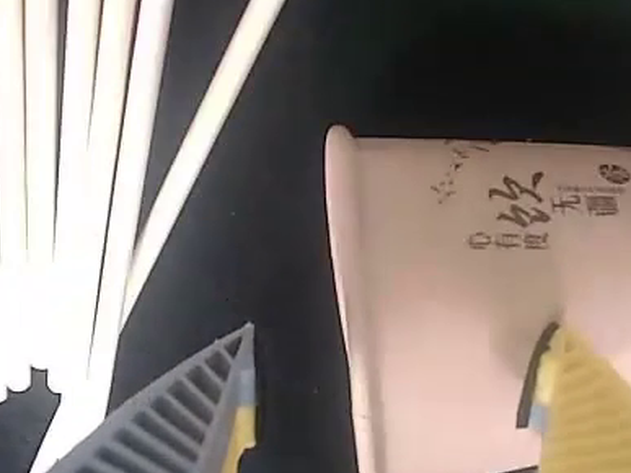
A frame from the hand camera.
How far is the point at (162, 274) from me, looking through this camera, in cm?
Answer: 17.9 cm.
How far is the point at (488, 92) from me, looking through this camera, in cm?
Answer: 15.7 cm.
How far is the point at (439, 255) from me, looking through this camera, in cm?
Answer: 13.0 cm.
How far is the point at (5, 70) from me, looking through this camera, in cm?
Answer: 15.5 cm.
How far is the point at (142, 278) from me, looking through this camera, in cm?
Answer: 17.8 cm.
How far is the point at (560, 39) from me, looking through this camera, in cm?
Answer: 15.2 cm.
